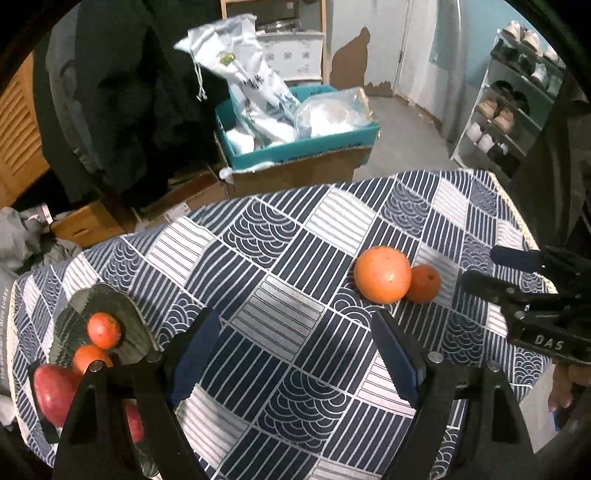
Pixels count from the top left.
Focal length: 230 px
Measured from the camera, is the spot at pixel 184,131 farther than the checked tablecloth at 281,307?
Yes.

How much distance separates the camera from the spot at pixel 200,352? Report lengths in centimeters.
8.6 centimeters.

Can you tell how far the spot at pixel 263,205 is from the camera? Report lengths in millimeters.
282 millimeters.

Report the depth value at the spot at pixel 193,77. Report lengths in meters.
0.344 meters.

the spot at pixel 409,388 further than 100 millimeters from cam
No.

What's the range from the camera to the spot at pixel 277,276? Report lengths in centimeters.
24.7 centimeters.

